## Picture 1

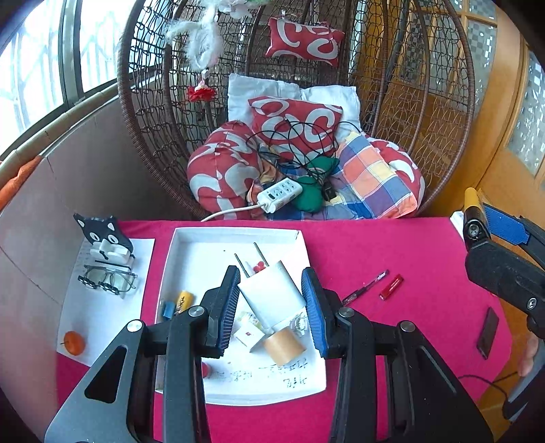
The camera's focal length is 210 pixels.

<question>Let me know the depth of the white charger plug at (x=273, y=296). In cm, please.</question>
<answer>9.9 cm</answer>
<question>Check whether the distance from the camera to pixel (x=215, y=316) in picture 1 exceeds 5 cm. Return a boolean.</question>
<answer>True</answer>
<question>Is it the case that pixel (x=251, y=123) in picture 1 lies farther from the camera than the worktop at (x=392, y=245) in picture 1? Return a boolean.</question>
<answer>True</answer>
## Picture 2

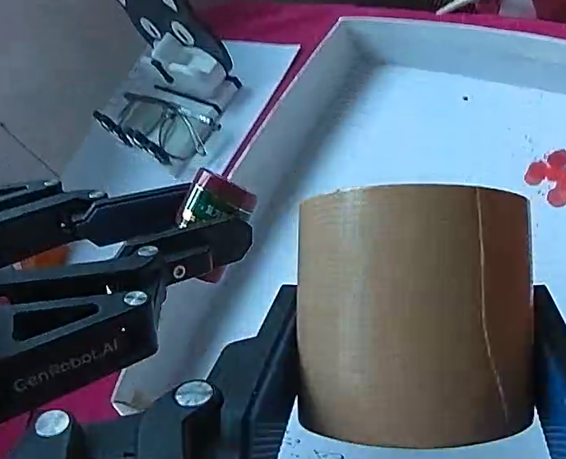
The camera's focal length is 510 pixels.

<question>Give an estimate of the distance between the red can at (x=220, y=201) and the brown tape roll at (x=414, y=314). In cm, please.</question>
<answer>13.4 cm</answer>
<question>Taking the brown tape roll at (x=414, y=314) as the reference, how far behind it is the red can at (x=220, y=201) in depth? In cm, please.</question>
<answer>12.4 cm</answer>
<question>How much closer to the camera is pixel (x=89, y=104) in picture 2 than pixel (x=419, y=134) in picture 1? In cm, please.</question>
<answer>10.7 cm</answer>
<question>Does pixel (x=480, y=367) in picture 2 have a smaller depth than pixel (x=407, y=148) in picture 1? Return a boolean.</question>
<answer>True</answer>
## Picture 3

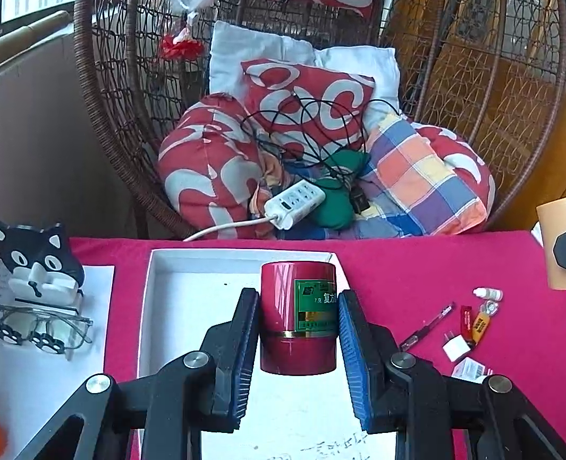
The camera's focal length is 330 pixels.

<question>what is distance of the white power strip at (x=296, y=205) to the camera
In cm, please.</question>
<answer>54.5 cm</answer>
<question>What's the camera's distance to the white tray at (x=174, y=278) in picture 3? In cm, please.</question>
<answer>41.6 cm</answer>
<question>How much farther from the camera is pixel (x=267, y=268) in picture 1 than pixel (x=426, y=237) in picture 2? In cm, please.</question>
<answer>2.3 cm</answer>
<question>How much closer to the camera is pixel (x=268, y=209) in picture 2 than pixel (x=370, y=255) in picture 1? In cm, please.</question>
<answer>10.4 cm</answer>
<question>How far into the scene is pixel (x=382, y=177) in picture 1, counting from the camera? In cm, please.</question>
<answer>55.5 cm</answer>
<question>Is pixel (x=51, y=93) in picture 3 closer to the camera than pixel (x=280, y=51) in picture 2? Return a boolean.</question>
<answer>False</answer>
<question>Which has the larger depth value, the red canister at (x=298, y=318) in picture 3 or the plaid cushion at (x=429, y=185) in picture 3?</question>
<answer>The plaid cushion</answer>
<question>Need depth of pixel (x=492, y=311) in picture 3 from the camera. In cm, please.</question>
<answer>45.9 cm</answer>
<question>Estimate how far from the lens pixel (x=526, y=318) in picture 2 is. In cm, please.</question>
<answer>8.2 cm</answer>
